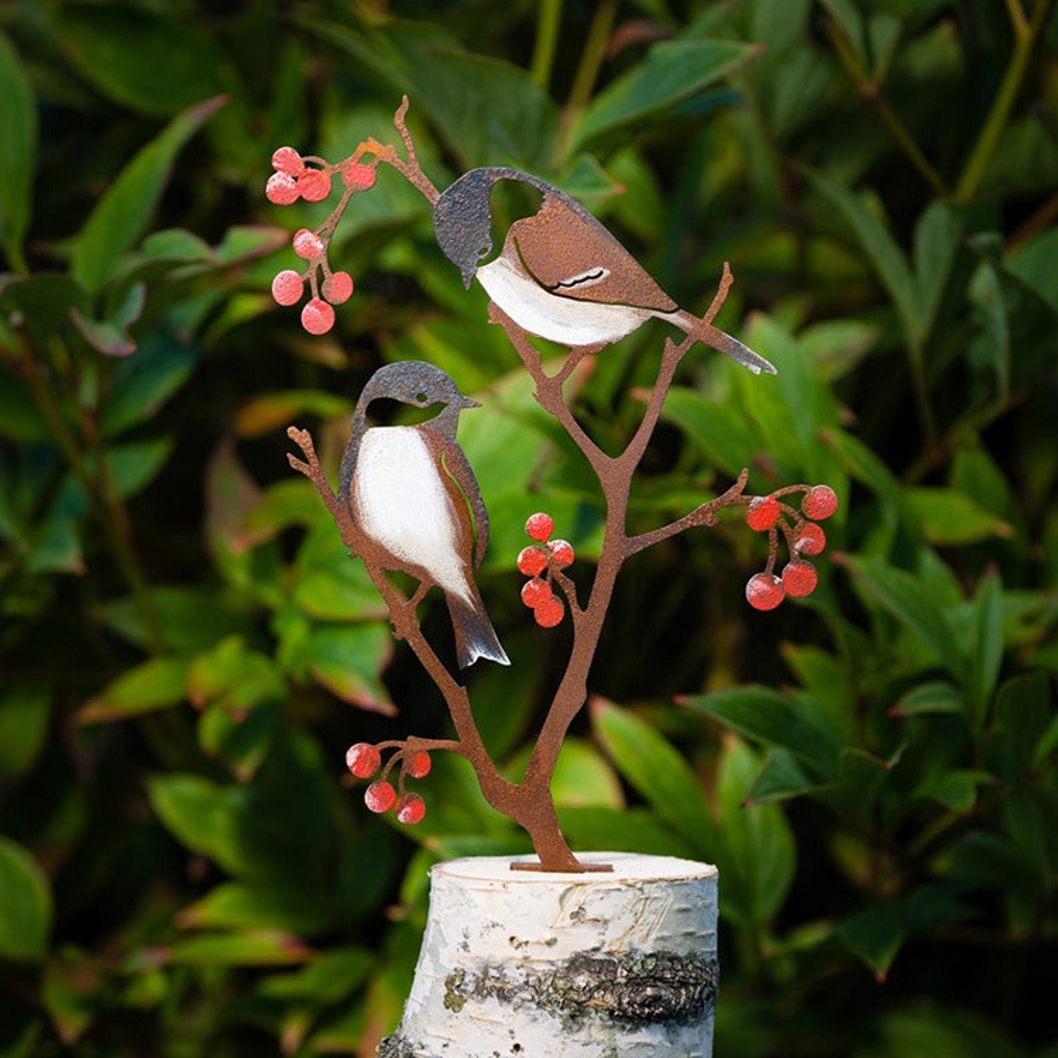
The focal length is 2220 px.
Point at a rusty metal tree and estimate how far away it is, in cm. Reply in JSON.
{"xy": [549, 560], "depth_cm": 78.3}
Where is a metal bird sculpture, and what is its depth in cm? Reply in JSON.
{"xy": [560, 268], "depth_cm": 79.1}
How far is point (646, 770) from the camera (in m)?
1.046
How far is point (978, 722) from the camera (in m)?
0.995
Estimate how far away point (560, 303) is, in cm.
79.2
